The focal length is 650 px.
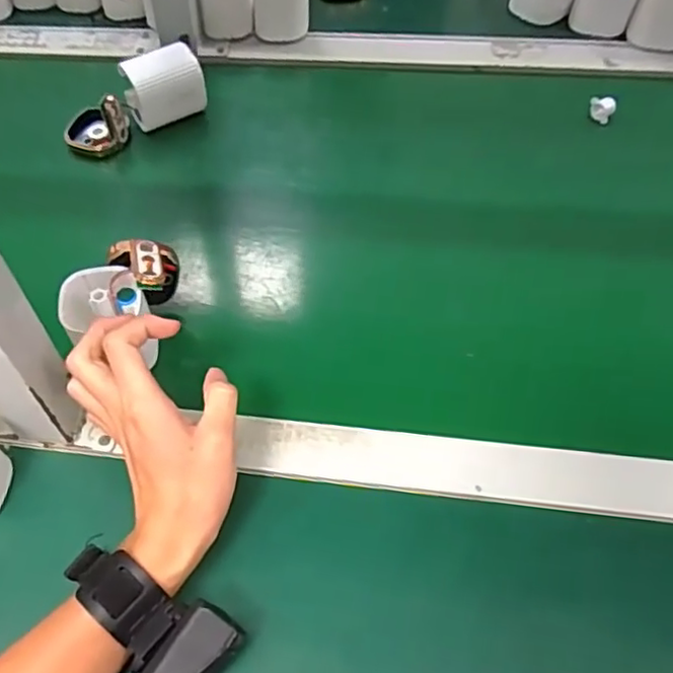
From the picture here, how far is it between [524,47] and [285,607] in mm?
599

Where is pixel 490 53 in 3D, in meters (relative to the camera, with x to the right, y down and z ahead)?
(0.149, -0.280, 0.705)

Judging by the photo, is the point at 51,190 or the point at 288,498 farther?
the point at 51,190

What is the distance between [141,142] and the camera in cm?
62.7

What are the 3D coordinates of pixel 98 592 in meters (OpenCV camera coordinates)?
(-0.125, 0.135, 0.319)

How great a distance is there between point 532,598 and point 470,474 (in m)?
0.082

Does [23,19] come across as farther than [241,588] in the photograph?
Yes

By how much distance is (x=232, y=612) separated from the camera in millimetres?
365

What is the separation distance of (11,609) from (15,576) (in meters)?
0.023

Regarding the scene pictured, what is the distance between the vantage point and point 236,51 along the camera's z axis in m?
0.693

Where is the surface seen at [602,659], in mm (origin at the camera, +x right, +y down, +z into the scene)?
(148, 183, 370)

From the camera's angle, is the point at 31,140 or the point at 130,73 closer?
the point at 130,73

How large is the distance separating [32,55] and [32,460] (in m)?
0.494

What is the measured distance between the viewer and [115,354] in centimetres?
35.2

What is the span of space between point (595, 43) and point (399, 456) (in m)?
0.507

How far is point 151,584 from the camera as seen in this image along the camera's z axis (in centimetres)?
32.8

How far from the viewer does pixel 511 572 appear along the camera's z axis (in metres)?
0.392

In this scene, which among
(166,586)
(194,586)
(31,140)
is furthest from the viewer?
(31,140)

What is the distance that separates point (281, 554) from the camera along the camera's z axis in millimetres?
391

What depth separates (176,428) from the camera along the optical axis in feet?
1.136

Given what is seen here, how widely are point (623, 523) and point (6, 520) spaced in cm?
40.1

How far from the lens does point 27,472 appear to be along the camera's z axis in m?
0.421

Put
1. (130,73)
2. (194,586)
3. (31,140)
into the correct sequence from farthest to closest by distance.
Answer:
(31,140) > (130,73) > (194,586)
